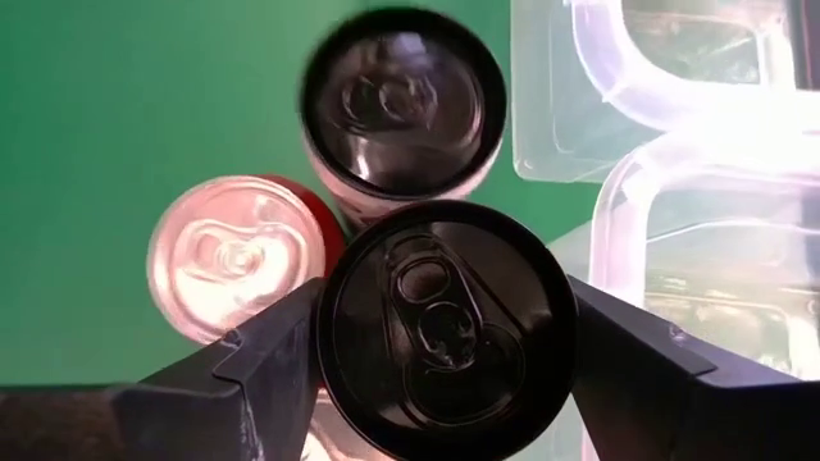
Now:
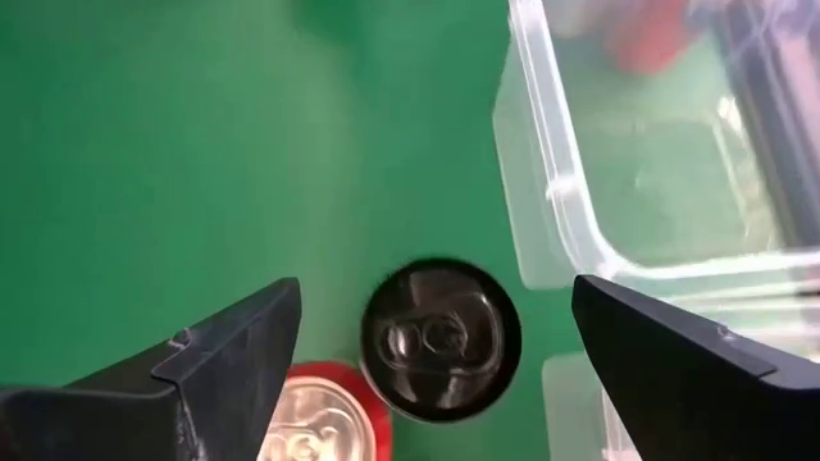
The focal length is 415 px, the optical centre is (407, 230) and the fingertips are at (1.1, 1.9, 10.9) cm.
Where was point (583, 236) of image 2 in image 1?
[603, 45]
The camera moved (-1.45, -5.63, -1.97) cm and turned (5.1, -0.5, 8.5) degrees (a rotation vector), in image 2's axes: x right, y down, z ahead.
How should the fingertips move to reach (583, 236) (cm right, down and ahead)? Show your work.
Same point in image 1: (603, 45)
Lens distortion: small
With the camera's turn undone = (603, 45) rotated by (-5.1, 0.5, -8.5) degrees = (574, 61)
Disparity in y = 61 − 236 = -175 px
Pixels from centre = 61 − 230 = -169 px
Depth = (focal length × move down − pixels from centre × move ahead) / disparity = (415 × (-5.63) − (-169) × (-1.97)) / (-175) = (-2336.45 − 332.93) / (-175) = -2669.38 / (-175) = 15.3 cm
Right of the camera = (x − centre x) × depth / focal length = (583 − 407) × 15.3 / 415 = 6.5 cm
Down from the camera = (y − centre y) × depth / focal length = (236 − 230) × 15.3 / 415 = 0.2 cm
From the fingertips = (right, down, depth) − fingertips = (6.5, 0.2, 15.3) − (1.1, 1.9, 10.9) = (5.4, -1.7, 4.4) cm
Between the fingers? no
